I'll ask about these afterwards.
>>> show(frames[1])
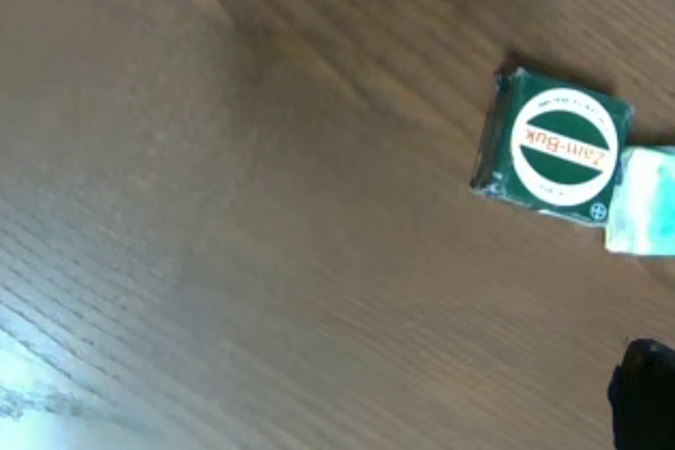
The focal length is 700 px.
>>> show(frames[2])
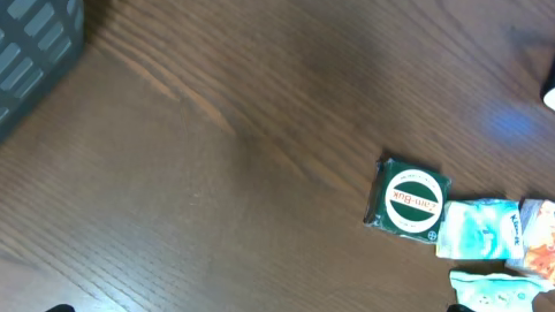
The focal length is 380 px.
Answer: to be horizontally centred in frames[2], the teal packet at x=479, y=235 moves left.
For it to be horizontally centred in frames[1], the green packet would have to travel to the left.
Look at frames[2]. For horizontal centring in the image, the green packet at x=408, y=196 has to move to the left.
